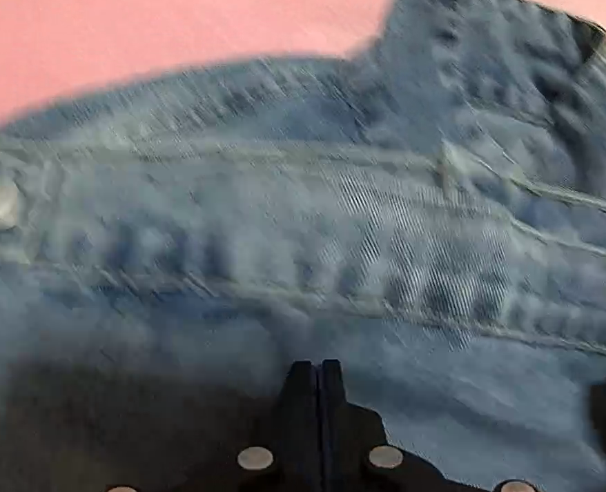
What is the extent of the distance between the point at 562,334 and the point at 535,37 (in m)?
0.144

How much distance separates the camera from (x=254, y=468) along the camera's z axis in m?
0.078

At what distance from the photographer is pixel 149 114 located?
0.142 m

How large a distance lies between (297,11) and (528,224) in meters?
0.129

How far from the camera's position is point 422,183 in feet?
0.470

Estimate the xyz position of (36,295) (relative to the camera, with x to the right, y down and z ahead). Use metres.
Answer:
(-0.092, 0.016, 0.126)

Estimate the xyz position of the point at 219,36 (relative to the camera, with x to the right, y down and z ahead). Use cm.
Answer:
(-3.3, -8.4, 15.4)

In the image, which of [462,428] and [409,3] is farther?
[409,3]

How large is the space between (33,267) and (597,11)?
1.248 ft

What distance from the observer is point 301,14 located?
0.542 feet

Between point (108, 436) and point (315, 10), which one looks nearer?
point (108, 436)

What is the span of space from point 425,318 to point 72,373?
0.117 metres

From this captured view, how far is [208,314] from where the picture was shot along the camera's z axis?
0.434 feet

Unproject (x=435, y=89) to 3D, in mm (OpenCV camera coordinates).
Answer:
(53, -63, 157)

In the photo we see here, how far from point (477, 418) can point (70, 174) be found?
164mm

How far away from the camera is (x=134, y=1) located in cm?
15.8

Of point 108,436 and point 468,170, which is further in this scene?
point 468,170

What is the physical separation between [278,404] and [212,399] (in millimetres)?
30

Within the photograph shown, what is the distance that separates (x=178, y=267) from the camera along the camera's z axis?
130 mm

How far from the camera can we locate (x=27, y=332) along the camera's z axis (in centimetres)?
12.2

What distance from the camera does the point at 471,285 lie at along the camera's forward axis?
0.135 metres
